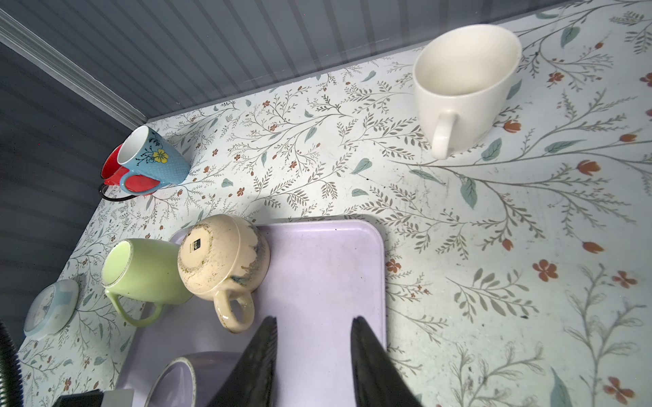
Question: How does the arm need to move the fingertips, in the gripper frame, to reach the mug @ [465, 66]?
1: left 6.4 inches, then up 3.8 inches, then forward 8.2 inches 2: left 6.4 inches, then down 3.8 inches, then forward 8.2 inches 3: right 6.4 inches, then down 3.8 inches, then forward 8.2 inches 4: right 6.4 inches, then up 3.8 inches, then forward 8.2 inches
Answer: 4: right 6.4 inches, then up 3.8 inches, then forward 8.2 inches

Question: Along the line the hand is pointing, how far ahead of the fingertips does the lilac tray @ [322, 286] lie?
1: 5.5 inches 2: 10.3 inches 3: 1.5 inches 4: 2.9 inches
Answer: 1: 5.5 inches

Question: sideways move needed to align with the lilac tray @ [322, 286] (inches)?
Answer: Right 0.5 inches

